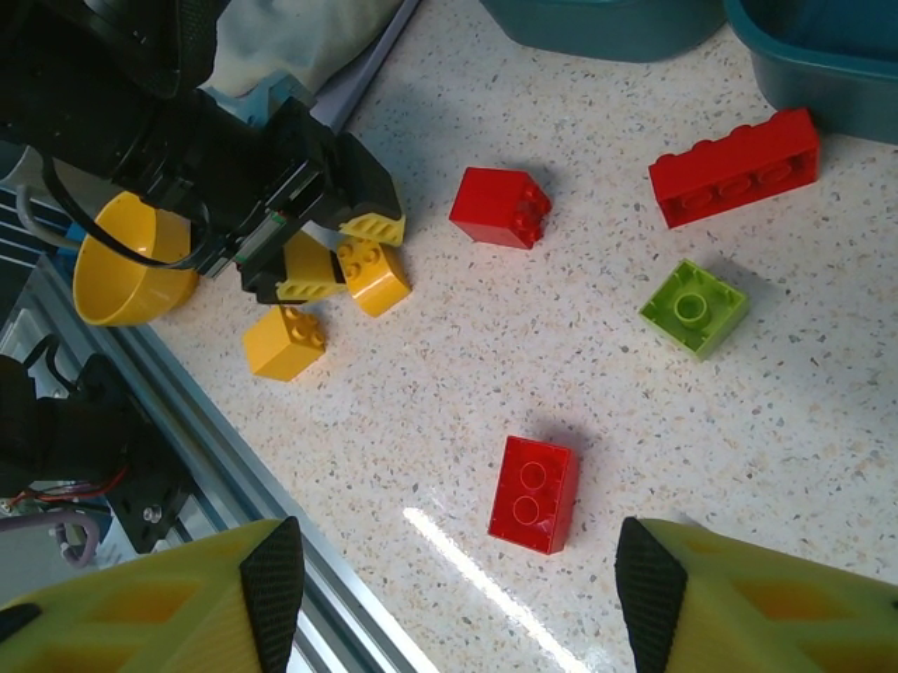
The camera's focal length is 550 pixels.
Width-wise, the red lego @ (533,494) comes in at 3.5 cm.
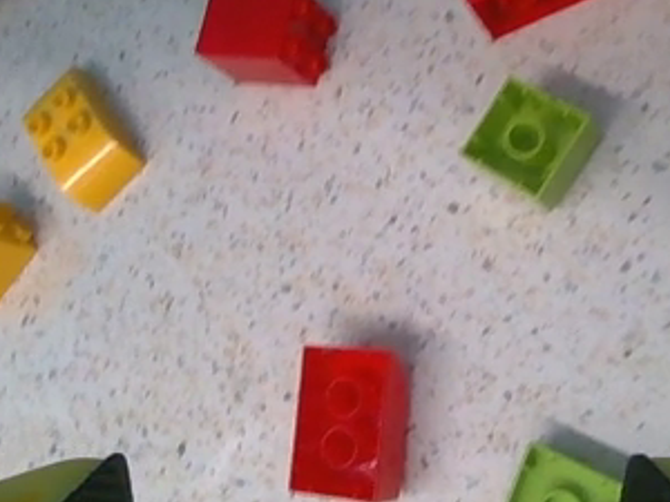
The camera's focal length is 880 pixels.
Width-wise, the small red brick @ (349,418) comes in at 3.6 cm.
